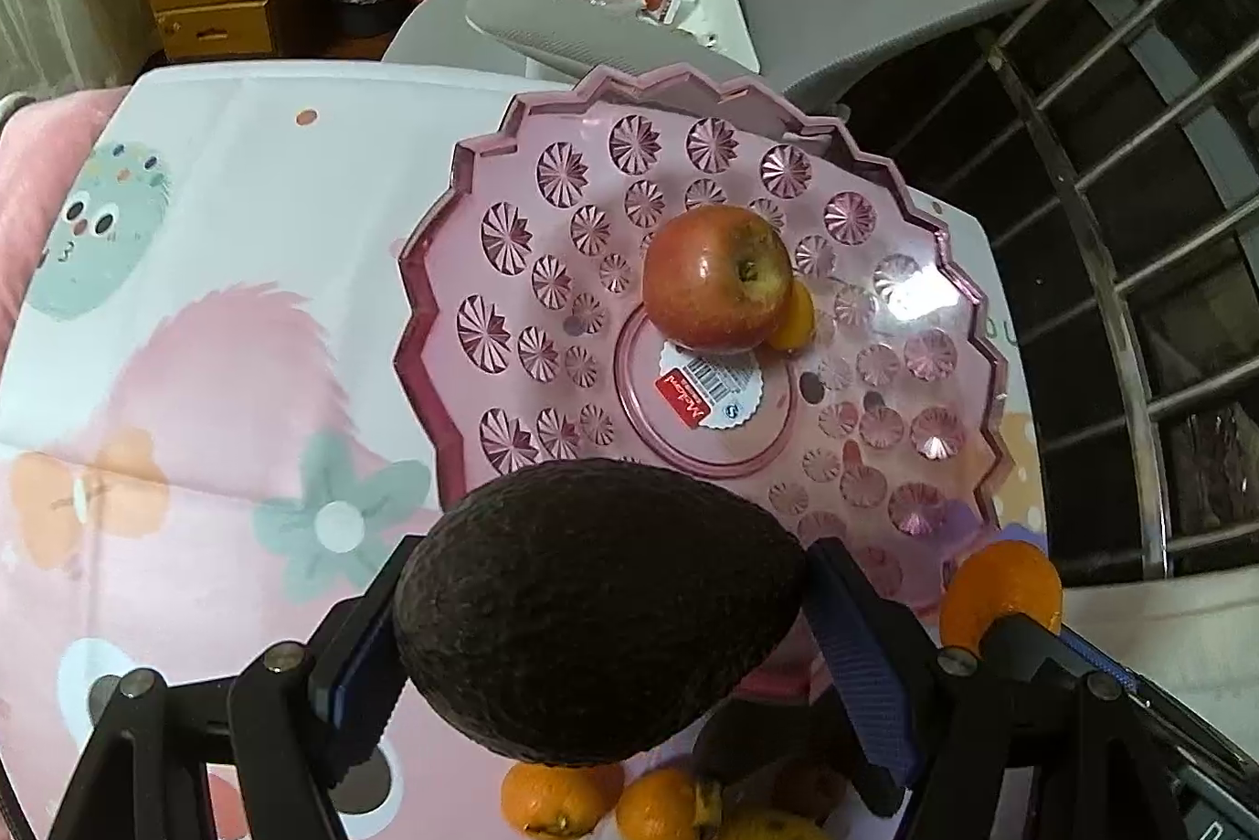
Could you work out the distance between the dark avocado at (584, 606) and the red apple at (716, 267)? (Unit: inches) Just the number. 6.6
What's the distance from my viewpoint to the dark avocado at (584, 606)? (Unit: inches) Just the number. 3.1
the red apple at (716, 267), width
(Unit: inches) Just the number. 2.5
